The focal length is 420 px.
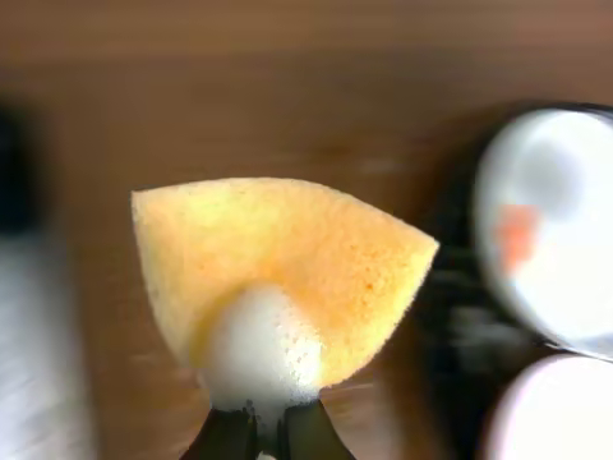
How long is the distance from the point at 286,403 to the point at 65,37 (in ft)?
0.920

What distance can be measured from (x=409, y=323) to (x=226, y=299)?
21.5 cm

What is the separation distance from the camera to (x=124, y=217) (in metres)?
0.240

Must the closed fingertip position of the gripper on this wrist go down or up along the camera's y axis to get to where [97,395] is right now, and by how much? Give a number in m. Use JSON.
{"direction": "down", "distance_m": 0.056}

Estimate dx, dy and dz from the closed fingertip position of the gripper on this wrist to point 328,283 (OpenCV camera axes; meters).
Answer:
(0.014, -0.022, -0.002)

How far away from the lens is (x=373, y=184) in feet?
0.969

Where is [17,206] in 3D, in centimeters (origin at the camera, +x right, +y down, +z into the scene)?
(-16.4, -1.3, 22.0)

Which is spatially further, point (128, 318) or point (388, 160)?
point (388, 160)

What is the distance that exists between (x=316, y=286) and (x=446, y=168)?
0.251 meters

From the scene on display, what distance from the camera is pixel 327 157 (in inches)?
11.38

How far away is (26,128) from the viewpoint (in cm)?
23.3

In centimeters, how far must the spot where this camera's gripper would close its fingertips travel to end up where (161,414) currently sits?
16.3

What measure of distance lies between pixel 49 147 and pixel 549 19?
421 mm

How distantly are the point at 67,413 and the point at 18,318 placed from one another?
2.22 inches

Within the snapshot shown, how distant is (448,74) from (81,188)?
0.283m

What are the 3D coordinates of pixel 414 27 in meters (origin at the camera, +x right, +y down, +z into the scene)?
(0.085, -0.161, 0.337)

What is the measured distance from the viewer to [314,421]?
0.065 m

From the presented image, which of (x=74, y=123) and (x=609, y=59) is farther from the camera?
(x=609, y=59)

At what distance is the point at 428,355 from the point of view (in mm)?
275

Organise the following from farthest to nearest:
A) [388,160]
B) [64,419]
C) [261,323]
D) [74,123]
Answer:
1. [388,160]
2. [74,123]
3. [64,419]
4. [261,323]

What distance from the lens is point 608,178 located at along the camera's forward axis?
356 millimetres

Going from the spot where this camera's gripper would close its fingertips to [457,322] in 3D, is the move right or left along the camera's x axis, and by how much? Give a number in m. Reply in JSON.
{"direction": "right", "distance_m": 0.110}

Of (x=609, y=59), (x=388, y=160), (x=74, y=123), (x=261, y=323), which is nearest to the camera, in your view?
(x=261, y=323)

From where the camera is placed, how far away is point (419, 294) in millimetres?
282

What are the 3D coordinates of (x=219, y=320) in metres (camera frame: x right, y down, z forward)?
(-0.019, 0.019, 0.086)

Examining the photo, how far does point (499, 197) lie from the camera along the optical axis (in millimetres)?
312

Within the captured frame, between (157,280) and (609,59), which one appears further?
(609,59)
